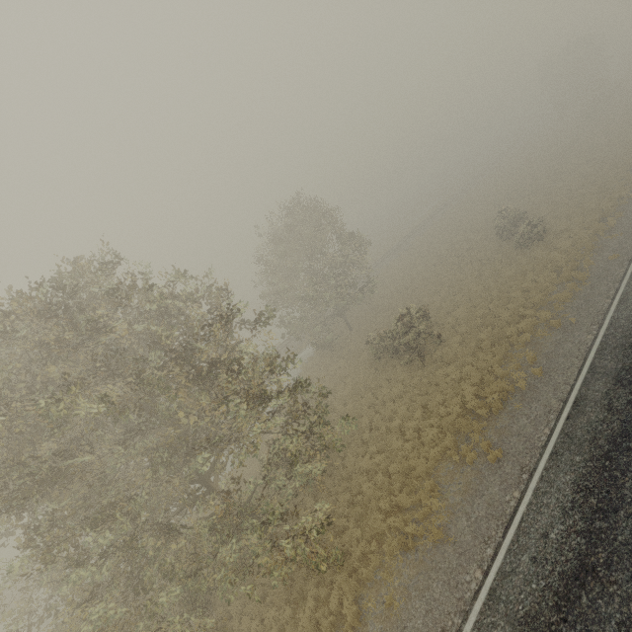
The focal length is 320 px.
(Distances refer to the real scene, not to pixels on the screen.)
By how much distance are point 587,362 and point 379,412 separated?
399 inches

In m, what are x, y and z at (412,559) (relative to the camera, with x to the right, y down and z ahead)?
(3.45, 8.72, 11.32)

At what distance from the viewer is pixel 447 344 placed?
21141 mm

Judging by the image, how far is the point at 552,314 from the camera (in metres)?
17.7

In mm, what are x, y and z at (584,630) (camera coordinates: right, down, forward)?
(6453, 7570, 7605)

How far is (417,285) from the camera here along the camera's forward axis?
32.8 metres

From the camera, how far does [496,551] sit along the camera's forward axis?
1005cm

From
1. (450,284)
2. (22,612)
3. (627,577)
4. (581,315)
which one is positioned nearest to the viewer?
(627,577)

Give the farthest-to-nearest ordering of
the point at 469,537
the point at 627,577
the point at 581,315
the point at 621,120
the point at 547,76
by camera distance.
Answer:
the point at 547,76 > the point at 621,120 > the point at 581,315 > the point at 469,537 > the point at 627,577

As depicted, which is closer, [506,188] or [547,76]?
[506,188]

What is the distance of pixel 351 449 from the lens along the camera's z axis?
59.0 ft

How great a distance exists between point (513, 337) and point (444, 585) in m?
12.6

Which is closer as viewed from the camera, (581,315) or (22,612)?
(22,612)

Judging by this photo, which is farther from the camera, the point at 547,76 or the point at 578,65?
the point at 547,76

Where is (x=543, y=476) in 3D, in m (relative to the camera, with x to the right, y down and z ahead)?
(7.92, 5.59, 11.00)

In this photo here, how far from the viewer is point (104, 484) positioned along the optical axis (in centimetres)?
1085

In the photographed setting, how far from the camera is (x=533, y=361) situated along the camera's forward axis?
51.6 ft

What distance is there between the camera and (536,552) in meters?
9.37

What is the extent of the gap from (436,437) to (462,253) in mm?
23931

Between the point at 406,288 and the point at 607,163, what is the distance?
913 inches
